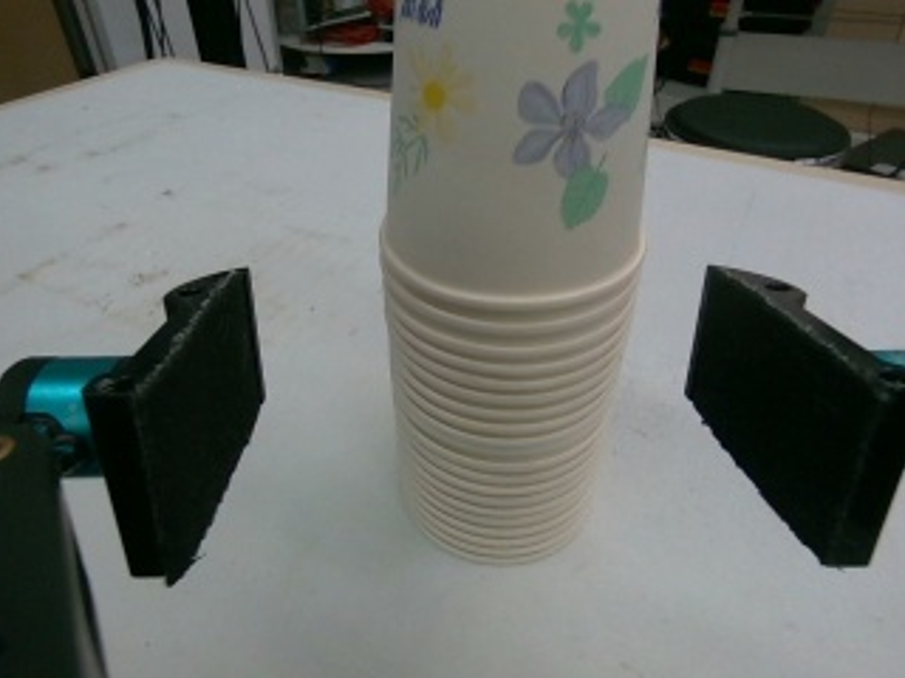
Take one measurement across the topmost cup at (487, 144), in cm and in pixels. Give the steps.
True size ≈ 5.6 cm
Opposite edges: (393, 140), (644, 152)
Size in the image = √((644 − 393)² + (152 − 140)²) = 251 px
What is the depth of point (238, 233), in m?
0.39
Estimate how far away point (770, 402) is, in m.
0.09
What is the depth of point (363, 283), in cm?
34.3
